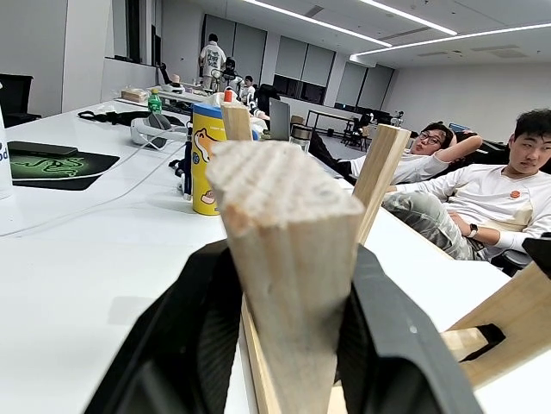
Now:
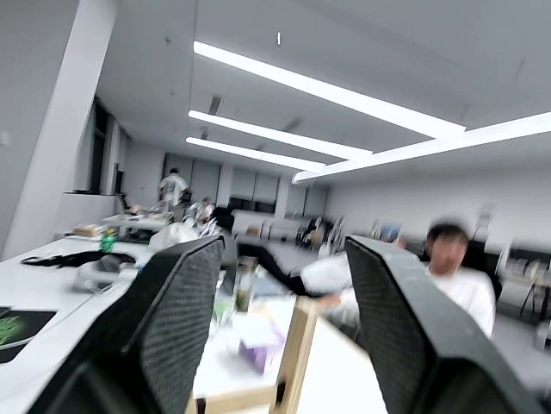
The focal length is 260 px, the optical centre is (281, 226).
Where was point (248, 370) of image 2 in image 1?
hidden
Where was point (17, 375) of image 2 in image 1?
[91, 199]
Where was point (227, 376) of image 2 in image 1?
hidden
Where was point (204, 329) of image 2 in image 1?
on the gripper
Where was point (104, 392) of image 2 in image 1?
on the gripper
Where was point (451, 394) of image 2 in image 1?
on the gripper
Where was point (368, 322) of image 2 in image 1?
on the gripper
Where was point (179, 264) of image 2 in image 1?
on the gripper
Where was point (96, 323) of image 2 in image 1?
on the gripper
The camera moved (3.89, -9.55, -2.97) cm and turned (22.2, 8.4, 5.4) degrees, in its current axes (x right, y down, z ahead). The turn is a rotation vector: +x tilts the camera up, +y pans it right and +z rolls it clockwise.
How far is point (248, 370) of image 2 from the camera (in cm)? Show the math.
Match in image 1: hidden, so can't triangulate
Estimated depth ≈ 57.1 cm
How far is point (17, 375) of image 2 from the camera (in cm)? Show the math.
Match in image 1: (91, 199)
Lens distortion: too large to triangulate
Estimated depth ≈ 45.0 cm
